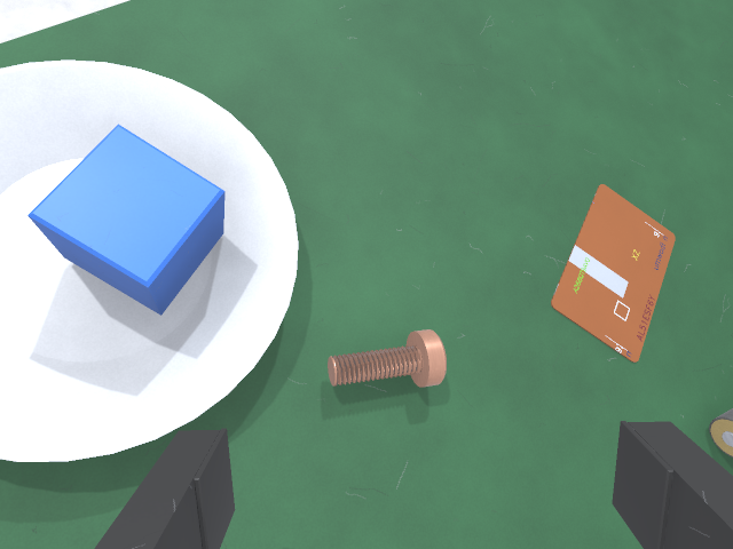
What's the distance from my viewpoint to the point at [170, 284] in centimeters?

16.6

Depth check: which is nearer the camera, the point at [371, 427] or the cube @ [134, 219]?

cube @ [134, 219]

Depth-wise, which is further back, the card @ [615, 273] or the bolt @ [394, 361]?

card

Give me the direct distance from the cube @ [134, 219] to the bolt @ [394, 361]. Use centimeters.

10.5

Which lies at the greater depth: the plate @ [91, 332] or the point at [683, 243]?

point at [683, 243]

